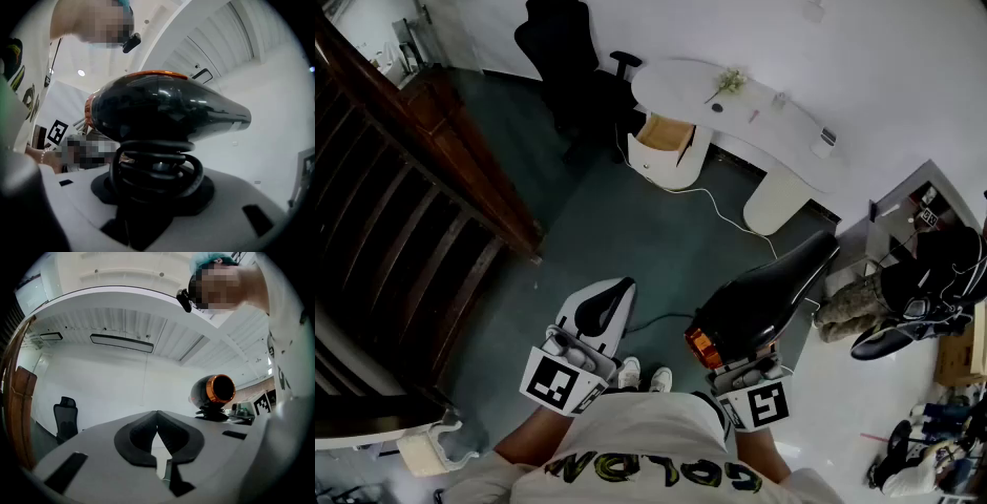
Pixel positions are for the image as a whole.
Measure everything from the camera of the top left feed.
(1) Distance of the spot at pixel x=182, y=67 from the lens?
Solution: It's roughly 106.3 centimeters from the lens.
(2) Could you work out the distance between the spot at pixel x=182, y=67 and the spot at pixel x=202, y=63?
Solution: Best guess: 34.6 centimeters.
(3) Using depth, how far is the spot at pixel x=165, y=68 from the spot at pixel x=209, y=66?
Solution: They're about 77.0 centimeters apart.
(4) Check whether the distance from the camera to the spot at pixel x=204, y=143 is below 300 centimeters. Reply YES or NO.
Solution: YES
(5) Identify whichever of the spot at pixel x=209, y=66 and the spot at pixel x=209, y=74 lies farther from the camera.
Solution: Looks like the spot at pixel x=209, y=66.
(6) What's the distance between the spot at pixel x=179, y=71 and the spot at pixel x=204, y=143?
Solution: Around 139.8 centimeters.
